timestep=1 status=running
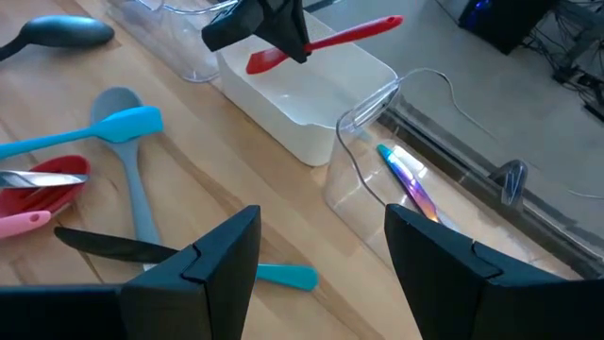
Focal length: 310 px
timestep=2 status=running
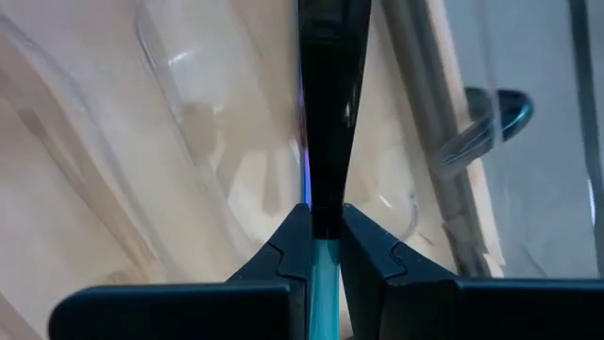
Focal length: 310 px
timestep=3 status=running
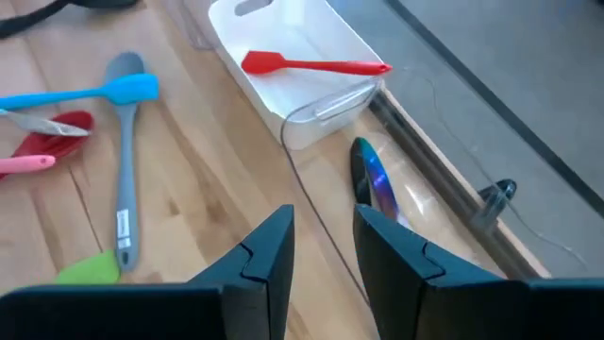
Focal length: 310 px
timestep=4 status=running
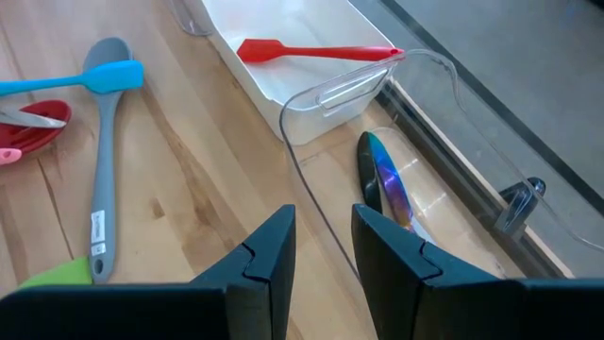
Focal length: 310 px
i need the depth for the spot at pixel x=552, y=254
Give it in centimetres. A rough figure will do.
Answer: 29 cm
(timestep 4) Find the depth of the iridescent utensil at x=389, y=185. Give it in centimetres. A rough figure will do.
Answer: 32 cm
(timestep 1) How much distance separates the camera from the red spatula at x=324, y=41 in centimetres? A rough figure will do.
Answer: 33 cm
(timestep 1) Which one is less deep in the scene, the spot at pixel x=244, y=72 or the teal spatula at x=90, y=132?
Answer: the teal spatula at x=90, y=132
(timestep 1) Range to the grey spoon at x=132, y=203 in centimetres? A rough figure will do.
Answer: 29 cm
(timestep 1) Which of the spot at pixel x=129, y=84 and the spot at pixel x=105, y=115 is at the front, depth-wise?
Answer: the spot at pixel x=105, y=115
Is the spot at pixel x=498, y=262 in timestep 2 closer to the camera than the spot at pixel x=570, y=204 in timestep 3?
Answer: yep
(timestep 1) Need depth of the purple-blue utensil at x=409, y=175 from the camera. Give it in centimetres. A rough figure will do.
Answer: 38 cm
